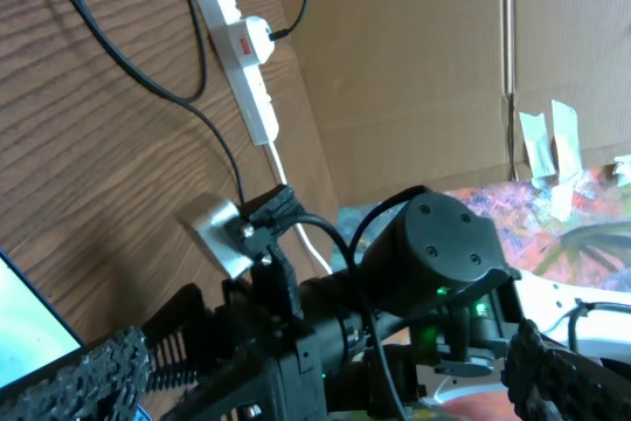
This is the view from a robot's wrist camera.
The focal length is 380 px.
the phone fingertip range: 172mm
